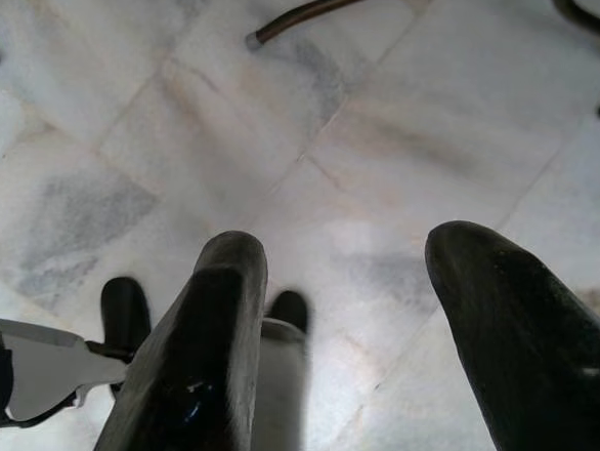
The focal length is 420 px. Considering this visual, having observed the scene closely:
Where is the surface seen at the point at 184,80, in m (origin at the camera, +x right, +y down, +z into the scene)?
(-0.189, -0.240, 0.682)

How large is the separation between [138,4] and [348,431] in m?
0.770

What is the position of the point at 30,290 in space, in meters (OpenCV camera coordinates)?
(-0.426, 0.102, 0.653)

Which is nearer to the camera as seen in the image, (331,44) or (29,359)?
(29,359)

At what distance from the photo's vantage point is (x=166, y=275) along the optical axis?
65.7 centimetres

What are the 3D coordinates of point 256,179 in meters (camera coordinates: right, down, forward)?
(-0.069, -0.074, 0.671)

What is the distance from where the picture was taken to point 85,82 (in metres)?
0.680

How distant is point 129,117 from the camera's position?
67.6cm

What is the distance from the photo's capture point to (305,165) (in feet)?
2.208

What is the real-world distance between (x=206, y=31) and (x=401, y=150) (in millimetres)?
380

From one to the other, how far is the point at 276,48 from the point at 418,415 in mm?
628

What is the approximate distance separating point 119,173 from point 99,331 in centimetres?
25.1

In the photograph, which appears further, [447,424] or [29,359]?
[447,424]

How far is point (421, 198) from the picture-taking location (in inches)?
26.39

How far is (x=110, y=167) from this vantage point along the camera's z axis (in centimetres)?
66.9

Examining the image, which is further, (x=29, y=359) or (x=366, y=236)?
(x=366, y=236)

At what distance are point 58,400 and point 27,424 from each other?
30 millimetres

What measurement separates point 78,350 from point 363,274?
16.06 inches

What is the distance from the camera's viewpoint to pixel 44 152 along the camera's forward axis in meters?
0.669

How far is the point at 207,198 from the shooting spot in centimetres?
66.7

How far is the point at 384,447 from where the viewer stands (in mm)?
639
